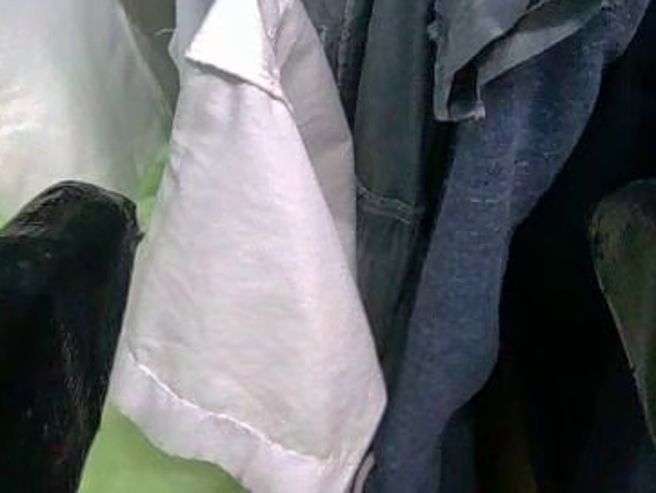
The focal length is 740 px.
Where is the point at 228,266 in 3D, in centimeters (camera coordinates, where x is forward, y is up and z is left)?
(25.5, -0.6, 3.4)

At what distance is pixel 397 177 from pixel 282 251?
124mm

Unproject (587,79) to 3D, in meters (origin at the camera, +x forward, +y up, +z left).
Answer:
(0.249, 0.057, -0.088)

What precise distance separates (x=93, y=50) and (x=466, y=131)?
7.39 inches

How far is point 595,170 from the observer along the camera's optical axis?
28.2 cm

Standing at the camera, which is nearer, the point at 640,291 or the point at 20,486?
the point at 20,486

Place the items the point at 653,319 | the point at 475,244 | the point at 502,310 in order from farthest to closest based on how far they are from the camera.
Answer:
1. the point at 502,310
2. the point at 475,244
3. the point at 653,319

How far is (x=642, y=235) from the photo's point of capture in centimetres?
9.3

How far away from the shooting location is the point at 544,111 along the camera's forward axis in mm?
262

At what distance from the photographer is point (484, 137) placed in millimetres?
266

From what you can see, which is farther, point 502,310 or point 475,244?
point 502,310

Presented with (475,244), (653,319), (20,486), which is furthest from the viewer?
(475,244)

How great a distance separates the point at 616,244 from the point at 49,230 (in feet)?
0.23

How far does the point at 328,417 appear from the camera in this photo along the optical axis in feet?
0.97

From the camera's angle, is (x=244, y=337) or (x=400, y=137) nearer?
(x=244, y=337)

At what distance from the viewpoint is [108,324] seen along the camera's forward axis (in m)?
0.09

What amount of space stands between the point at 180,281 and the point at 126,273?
162 mm

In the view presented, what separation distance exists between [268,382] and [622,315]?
0.19 m

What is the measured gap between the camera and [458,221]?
0.30 m

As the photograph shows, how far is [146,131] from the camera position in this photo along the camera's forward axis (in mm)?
401

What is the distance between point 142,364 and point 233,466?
0.05 meters

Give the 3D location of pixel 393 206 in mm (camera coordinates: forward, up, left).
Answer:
(374, 20, -32)

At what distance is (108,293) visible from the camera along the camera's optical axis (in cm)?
9.1
